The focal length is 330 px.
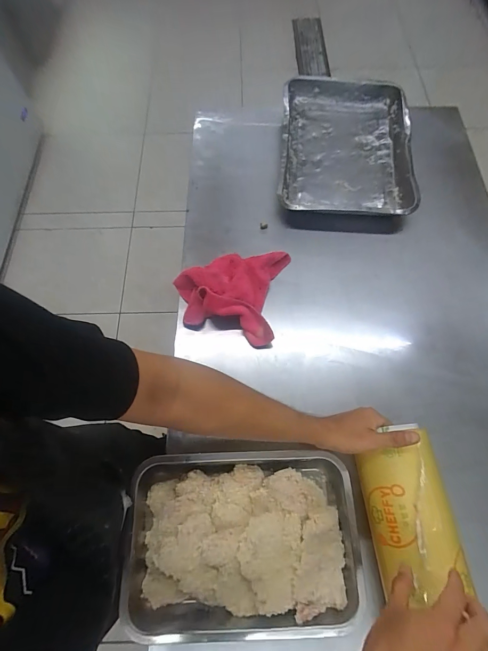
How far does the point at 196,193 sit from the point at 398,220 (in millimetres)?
442

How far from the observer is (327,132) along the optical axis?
2.615 feet

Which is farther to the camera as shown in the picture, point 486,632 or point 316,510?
point 316,510

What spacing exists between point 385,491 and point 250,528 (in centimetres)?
18.4

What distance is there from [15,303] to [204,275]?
0.367m

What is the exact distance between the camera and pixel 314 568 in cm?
42.2

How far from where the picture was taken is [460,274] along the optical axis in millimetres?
623

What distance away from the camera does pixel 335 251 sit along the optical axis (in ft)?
2.144

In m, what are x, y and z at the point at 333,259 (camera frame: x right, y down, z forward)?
(0.179, -0.131, 0.650)

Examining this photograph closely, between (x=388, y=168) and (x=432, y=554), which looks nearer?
(x=432, y=554)

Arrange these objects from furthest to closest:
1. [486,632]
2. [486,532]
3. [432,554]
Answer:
[486,532] > [432,554] > [486,632]

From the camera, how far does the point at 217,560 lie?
41.4cm

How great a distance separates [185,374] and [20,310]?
16.3cm

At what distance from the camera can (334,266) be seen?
2.119ft

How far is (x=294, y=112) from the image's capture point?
795mm

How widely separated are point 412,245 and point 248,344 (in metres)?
0.380

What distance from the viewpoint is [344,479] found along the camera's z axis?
1.521 feet

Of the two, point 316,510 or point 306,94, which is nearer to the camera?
point 316,510

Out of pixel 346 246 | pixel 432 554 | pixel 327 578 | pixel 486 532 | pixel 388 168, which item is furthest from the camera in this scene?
pixel 388 168

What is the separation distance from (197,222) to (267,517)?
0.564 meters

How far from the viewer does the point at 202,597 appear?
41.7 centimetres

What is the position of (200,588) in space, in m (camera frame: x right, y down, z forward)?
(-0.055, 0.336, 0.415)

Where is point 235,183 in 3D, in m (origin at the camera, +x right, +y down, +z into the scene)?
(-0.021, -0.336, 0.770)
